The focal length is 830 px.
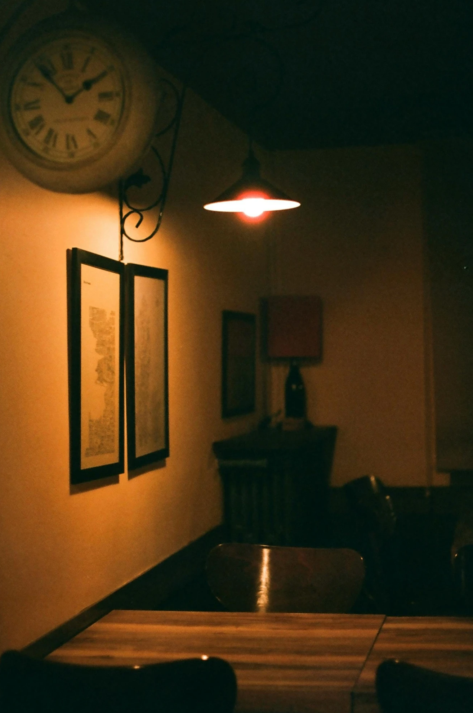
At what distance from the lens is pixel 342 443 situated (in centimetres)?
548

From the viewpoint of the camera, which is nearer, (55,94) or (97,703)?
(97,703)

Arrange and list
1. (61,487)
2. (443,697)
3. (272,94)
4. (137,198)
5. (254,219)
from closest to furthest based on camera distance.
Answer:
1. (443,697)
2. (61,487)
3. (137,198)
4. (272,94)
5. (254,219)

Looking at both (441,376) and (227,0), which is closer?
(227,0)

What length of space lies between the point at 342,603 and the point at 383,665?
42.7 inches

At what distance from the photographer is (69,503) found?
8.97 ft

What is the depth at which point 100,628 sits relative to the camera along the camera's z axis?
220 cm

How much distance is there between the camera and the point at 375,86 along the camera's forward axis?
4267 millimetres

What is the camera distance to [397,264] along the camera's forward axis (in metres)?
5.41

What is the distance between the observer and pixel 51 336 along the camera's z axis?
2.62m

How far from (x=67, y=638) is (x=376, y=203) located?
12.0 feet

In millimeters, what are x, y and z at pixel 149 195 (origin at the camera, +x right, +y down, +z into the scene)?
(-370, -683, 3522)

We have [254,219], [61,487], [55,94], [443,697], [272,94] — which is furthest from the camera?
[254,219]

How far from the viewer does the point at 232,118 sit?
15.3ft

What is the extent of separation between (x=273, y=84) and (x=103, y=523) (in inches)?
94.7

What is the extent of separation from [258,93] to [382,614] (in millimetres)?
2783

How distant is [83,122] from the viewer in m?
1.93

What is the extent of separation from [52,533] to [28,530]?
0.16m

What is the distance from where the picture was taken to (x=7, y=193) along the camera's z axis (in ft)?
7.81

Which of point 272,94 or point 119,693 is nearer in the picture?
point 119,693

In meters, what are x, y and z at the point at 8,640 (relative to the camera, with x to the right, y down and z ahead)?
(-0.64, 0.80, 2.35)

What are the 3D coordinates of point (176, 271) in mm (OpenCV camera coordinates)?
(-278, -397, 3864)

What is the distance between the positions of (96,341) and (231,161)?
213cm
